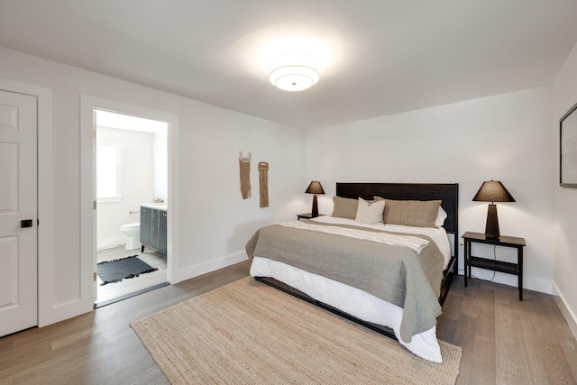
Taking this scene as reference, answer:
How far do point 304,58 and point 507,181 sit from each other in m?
2.95

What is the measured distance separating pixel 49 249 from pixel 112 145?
10.5ft

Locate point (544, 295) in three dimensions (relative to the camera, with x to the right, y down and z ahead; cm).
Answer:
(291, 116, 272)

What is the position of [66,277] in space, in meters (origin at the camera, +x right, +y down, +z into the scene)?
(-2.16, 0.82, 2.33)

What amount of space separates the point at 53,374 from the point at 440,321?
3.08m

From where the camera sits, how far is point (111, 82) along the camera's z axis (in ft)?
8.36

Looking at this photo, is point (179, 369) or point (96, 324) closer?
point (179, 369)

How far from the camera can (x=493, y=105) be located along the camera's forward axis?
3.06 meters

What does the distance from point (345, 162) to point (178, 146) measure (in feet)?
9.47

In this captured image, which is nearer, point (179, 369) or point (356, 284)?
point (179, 369)

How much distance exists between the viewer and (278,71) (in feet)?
6.70

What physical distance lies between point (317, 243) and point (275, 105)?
210 cm

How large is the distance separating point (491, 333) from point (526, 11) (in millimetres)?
2429

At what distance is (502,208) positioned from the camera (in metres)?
3.03

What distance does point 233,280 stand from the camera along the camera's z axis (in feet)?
10.3

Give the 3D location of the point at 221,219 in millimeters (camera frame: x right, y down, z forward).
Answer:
(-1021, 411, 3645)

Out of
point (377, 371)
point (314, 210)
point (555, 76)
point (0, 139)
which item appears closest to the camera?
point (377, 371)

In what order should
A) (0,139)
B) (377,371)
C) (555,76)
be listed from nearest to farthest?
(377,371)
(0,139)
(555,76)

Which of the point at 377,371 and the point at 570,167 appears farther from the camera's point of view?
the point at 570,167

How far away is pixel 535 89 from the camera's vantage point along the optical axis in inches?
111

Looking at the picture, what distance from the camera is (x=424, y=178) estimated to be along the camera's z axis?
12.0 feet

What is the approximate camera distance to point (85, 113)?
2.38 meters

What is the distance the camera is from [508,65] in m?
2.26
